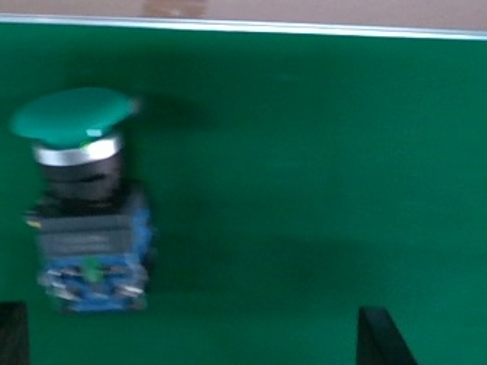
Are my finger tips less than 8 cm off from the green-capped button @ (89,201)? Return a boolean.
true
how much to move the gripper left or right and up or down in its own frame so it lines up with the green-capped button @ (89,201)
left 3.7 cm and up 2.9 cm
